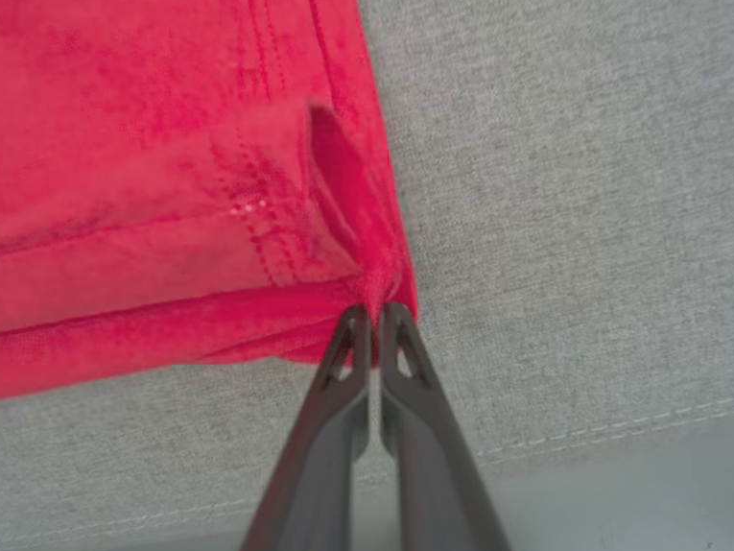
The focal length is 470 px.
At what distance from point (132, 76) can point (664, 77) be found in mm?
149

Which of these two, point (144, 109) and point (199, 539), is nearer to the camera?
point (144, 109)

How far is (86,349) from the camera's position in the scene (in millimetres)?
136

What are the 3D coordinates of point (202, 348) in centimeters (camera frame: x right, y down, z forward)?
(-4.7, 2.1, 13.4)

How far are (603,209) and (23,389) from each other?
0.598 feet

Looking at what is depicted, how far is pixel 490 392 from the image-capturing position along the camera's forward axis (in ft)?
0.48

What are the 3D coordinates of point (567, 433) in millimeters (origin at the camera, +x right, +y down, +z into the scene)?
(63, 50, 149)

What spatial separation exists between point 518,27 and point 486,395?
10.7cm

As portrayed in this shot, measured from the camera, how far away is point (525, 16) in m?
0.13

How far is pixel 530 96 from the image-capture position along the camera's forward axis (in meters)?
0.13

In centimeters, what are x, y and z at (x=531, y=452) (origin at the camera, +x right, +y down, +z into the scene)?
(5.2, 5.6, 15.1)

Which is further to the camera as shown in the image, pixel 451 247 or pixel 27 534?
pixel 27 534

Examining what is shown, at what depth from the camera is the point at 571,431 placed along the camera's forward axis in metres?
0.15

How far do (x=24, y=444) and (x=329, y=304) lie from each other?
0.12m

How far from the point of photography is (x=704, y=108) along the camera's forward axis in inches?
5.15

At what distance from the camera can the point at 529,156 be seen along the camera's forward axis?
0.440 feet

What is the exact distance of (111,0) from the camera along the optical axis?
0.13 meters

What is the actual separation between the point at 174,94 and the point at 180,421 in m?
0.10

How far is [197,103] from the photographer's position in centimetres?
13.1

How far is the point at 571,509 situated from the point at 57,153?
196mm
